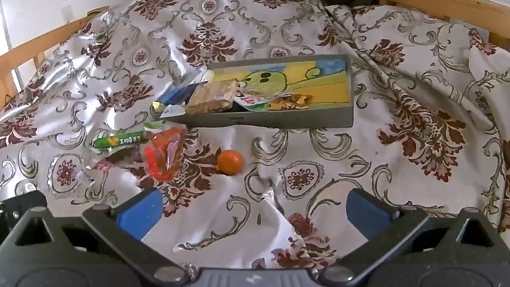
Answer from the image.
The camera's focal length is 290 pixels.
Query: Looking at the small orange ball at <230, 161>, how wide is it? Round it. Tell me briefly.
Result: Maybe 4 cm.
